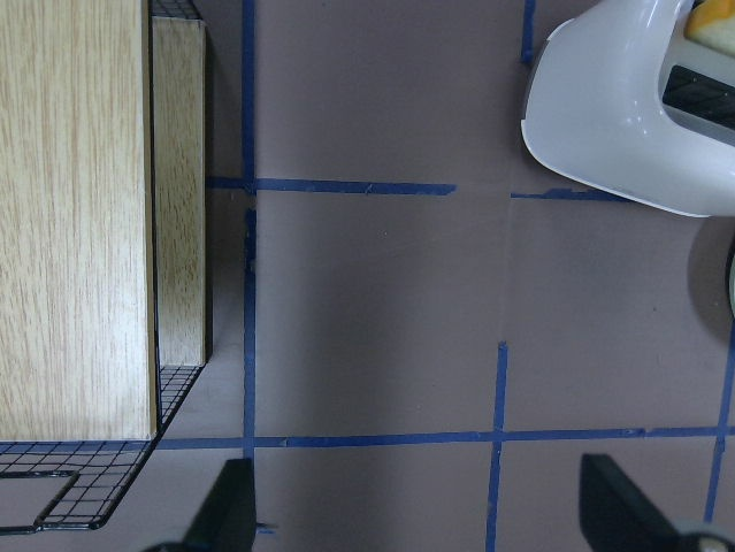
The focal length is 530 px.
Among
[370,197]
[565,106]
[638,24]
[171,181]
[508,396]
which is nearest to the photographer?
[638,24]

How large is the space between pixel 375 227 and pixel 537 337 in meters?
0.191

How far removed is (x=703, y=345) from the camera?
1.756 ft

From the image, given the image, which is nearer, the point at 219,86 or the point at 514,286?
the point at 219,86

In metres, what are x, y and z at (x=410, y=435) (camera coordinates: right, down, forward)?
(0.041, 0.154, 0.513)

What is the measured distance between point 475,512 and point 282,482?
196mm

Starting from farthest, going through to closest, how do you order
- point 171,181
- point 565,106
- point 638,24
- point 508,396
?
1. point 508,396
2. point 171,181
3. point 565,106
4. point 638,24

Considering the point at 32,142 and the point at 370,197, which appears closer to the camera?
the point at 32,142

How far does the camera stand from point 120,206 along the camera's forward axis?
305 mm

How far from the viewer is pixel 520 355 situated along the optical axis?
0.514m

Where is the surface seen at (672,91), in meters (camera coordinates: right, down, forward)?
(0.213, -0.129, 0.369)

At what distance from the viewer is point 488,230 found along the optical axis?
1.615 ft

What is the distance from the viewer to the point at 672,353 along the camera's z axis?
53.2cm

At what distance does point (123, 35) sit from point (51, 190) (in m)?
0.095

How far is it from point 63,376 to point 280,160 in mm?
241

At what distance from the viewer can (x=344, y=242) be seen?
0.479 metres

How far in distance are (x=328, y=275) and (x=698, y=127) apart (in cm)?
30.2

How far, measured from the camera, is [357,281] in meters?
0.486

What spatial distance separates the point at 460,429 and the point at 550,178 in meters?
0.254

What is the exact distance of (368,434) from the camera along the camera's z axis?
0.509 meters

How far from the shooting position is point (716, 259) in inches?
20.58

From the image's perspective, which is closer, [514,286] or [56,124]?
[56,124]

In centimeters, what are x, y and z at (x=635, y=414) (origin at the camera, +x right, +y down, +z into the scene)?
(27.2, 14.1, 53.7)
